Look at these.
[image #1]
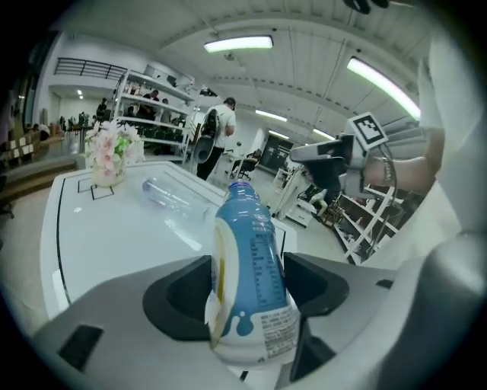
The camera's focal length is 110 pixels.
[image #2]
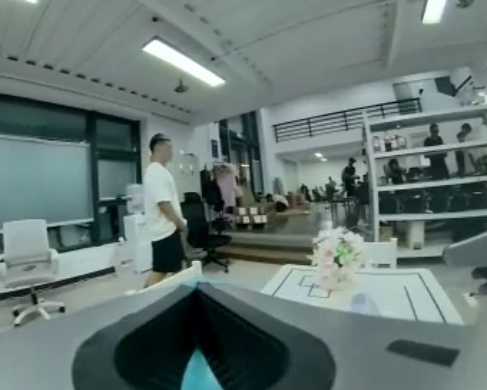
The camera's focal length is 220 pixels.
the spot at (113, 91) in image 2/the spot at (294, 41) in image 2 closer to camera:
The spot at (294, 41) in image 2
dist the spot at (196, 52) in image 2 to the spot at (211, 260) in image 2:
9 feet
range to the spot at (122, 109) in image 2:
10 feet
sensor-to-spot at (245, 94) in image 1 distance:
10 feet
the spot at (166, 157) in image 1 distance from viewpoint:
9 feet
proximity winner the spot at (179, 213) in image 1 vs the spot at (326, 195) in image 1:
The spot at (179, 213) in image 1
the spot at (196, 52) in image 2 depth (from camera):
8 feet
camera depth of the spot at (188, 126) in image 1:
9 feet
